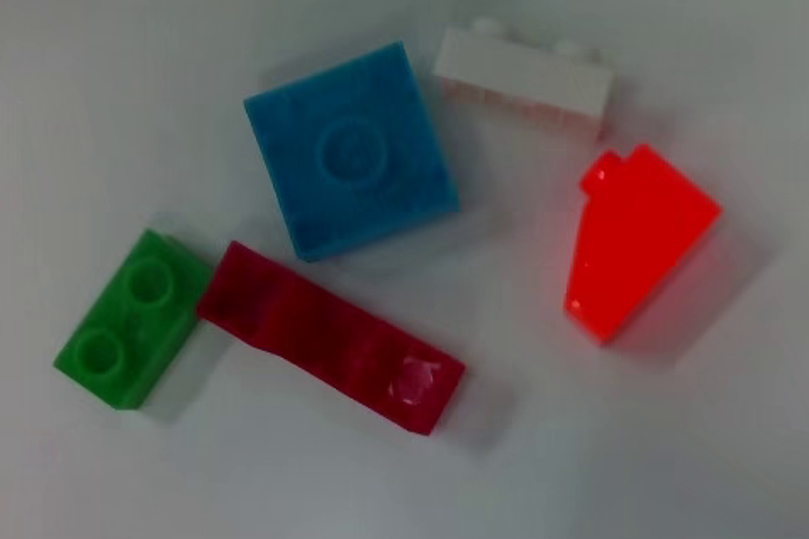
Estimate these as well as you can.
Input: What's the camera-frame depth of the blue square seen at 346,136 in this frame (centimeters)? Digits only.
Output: 19.1
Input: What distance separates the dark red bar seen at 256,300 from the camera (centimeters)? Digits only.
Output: 19.2
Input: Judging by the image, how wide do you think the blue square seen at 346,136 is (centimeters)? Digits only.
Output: 3.1
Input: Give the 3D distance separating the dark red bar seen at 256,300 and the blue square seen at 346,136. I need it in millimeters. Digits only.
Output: 35
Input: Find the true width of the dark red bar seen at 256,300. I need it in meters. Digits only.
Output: 0.014
